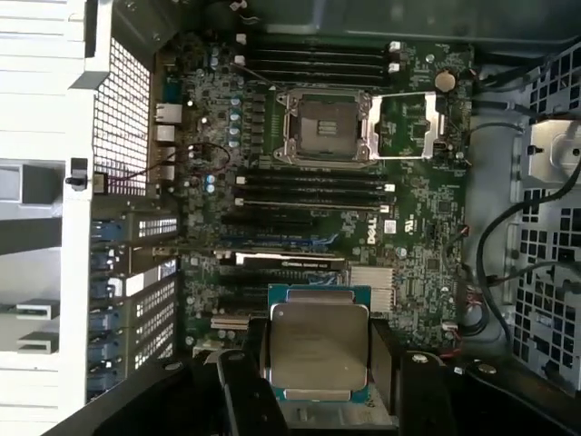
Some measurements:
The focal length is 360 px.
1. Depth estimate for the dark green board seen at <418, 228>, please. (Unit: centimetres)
36.1 centimetres.
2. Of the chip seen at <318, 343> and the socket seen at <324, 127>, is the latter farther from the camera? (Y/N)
Y.
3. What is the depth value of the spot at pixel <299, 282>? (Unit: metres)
0.359 metres.
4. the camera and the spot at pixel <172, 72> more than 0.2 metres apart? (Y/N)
Y.
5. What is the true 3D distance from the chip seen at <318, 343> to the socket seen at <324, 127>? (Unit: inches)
9.7 inches.
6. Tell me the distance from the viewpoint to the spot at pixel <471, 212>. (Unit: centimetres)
37.3 centimetres.
